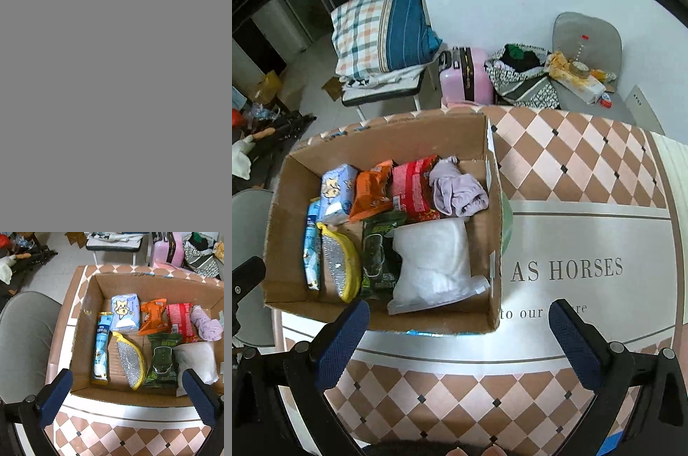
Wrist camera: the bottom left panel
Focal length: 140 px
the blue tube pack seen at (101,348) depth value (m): 0.293
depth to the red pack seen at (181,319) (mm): 297
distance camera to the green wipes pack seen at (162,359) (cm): 26.9
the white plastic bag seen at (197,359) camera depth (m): 0.239
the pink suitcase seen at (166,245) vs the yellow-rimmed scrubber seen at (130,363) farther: pink suitcase
